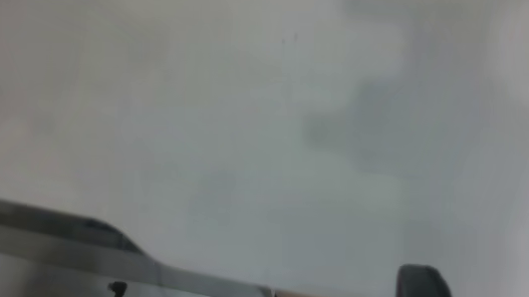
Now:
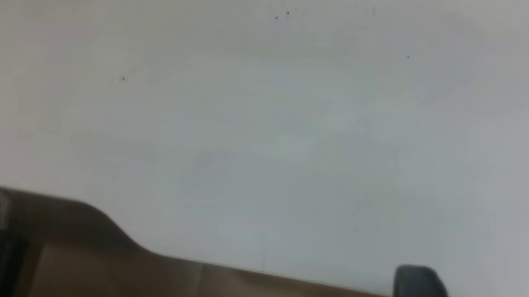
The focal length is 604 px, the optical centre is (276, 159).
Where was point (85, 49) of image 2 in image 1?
[84, 70]
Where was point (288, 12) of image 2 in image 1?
[295, 33]
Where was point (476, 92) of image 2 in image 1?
[487, 127]
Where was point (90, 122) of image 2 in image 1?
[97, 146]
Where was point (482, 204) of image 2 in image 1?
[475, 238]
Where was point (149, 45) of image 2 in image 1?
[150, 67]
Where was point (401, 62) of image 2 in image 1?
[413, 92]
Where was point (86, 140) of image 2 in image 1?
[95, 163]
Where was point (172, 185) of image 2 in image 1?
[180, 209]
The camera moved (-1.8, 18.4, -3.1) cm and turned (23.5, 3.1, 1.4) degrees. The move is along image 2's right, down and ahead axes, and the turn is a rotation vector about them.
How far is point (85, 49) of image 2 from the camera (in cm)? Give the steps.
Match in image 1: (84, 70)
Lens distortion: small
Corrected for the turn = (84, 70) rotated by (-23.5, -3.1, -1.4) degrees = (42, 328)
Parallax in y = 328 − 49 = 279 px
Pixels from centre = 328 − 159 = 169 px
Depth = (focal length × move down − pixels from centre × move ahead) ÷ parallax = (604 × 18.4 − 169 × (-3.1)) ÷ 279 = (11113.6 − (-523.9)) ÷ 279 = 11637.5 ÷ 279 = 41.7 cm
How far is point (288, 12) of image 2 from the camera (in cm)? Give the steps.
Match in image 1: (295, 33)
Lens distortion: small
Corrected for the turn = (295, 33) rotated by (-23.5, -3.1, -1.4) degrees = (262, 284)
Parallax in y = 284 − 12 = 272 px
Pixels from centre = 284 − 159 = 125 px
Depth = (focal length × move down − pixels from centre × move ahead) ÷ parallax = (604 × 18.4 − 125 × (-3.1)) ÷ 272 = (11113.6 − (-387.5)) ÷ 272 = 11501.1 ÷ 272 = 42.3 cm
